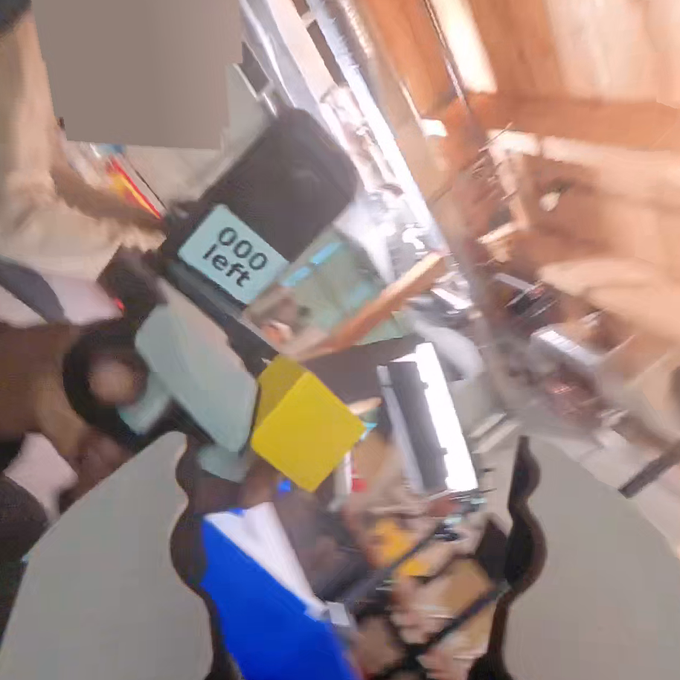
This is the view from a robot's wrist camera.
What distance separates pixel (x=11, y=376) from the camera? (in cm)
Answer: about 27.4 cm
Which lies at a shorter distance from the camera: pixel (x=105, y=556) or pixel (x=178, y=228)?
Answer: pixel (x=105, y=556)
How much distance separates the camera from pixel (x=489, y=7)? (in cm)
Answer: about 465.5 cm
